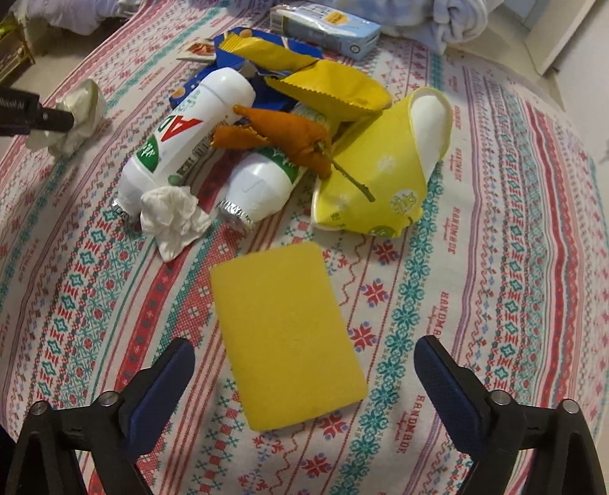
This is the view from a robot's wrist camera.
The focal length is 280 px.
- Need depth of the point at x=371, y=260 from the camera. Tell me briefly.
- Roughly 0.176 m from the viewpoint.
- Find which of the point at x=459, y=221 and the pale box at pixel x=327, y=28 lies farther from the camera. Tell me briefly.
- Farther: the pale box at pixel x=327, y=28
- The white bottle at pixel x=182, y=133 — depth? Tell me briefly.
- 0.140 m or so.
